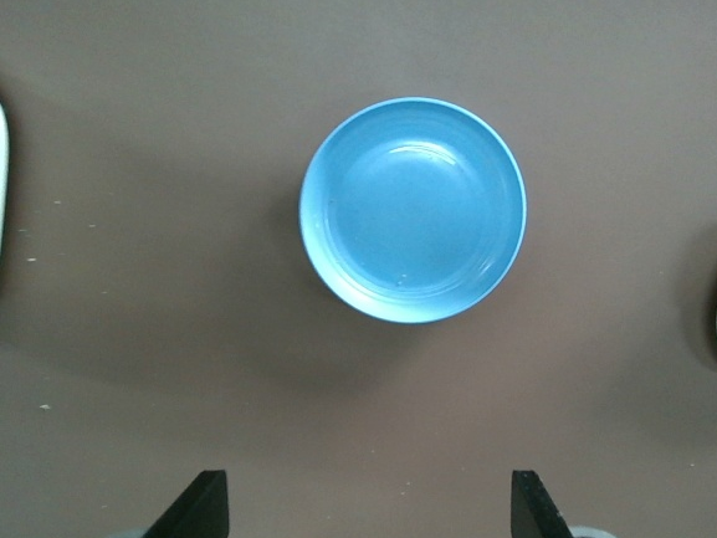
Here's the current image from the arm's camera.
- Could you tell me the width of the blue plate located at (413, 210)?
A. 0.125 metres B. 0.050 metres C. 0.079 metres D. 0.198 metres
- D
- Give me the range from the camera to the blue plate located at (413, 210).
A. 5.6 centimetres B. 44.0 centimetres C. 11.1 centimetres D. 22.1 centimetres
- B
